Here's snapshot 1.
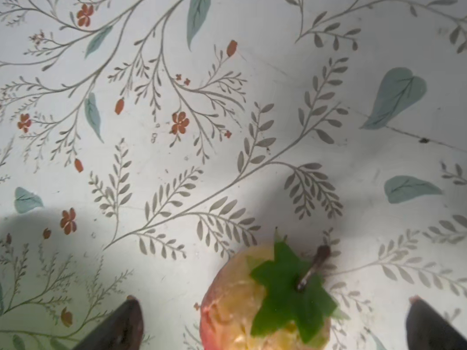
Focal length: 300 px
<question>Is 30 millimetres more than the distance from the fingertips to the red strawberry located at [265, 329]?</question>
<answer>yes</answer>
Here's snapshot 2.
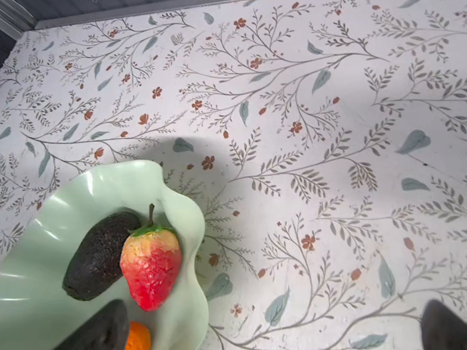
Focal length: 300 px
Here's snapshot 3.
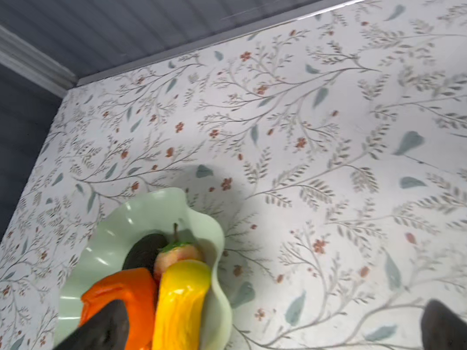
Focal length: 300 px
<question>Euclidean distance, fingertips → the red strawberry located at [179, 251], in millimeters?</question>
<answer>245 millimetres</answer>
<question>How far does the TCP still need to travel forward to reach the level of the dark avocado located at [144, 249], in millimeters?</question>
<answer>191 millimetres</answer>
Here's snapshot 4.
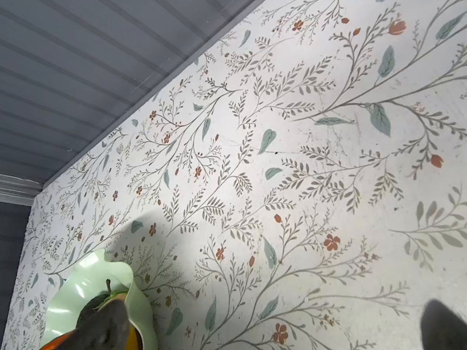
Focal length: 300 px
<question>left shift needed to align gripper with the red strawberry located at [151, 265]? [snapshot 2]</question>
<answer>yes</answer>
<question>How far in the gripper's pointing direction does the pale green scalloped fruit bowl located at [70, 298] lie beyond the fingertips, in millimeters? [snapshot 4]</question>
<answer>214 millimetres</answer>
